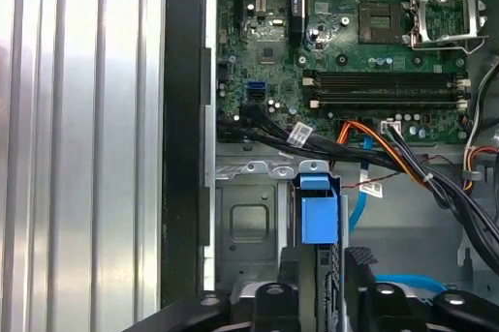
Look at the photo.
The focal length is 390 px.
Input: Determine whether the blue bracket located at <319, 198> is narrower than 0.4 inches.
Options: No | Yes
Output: No
